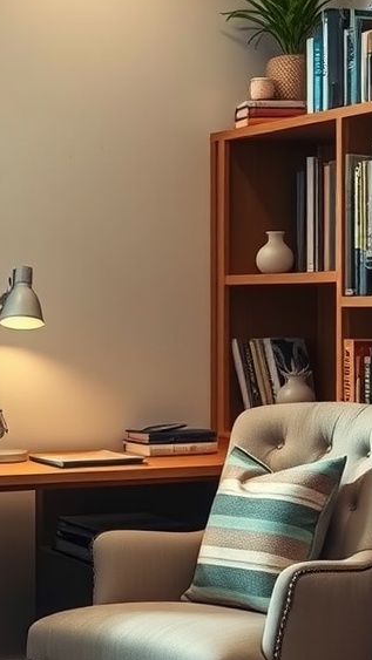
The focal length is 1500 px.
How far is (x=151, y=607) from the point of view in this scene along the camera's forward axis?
3.63 meters

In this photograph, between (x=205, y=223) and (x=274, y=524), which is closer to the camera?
(x=274, y=524)

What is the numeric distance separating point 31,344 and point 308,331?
92 centimetres

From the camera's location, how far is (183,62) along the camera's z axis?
4747 mm

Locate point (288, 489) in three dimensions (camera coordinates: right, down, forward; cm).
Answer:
(25, 39, 365)

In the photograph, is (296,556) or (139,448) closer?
(296,556)

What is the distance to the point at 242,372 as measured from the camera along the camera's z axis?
4.68 m

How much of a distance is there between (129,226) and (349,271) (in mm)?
840

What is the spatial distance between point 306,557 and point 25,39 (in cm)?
186

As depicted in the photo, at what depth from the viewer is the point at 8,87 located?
450 cm

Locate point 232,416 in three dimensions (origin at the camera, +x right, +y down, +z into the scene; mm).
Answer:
(149, 275, 4755)

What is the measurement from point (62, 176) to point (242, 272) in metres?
0.65

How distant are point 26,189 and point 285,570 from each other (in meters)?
1.63

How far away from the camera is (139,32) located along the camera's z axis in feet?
15.3

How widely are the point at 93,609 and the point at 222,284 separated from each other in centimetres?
140

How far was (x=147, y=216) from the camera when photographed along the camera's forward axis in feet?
15.4

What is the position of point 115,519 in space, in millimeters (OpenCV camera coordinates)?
(-200, 541, 4272)

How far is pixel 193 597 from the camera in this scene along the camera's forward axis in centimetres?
376

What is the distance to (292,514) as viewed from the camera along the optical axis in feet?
11.9

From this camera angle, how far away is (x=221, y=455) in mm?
4364
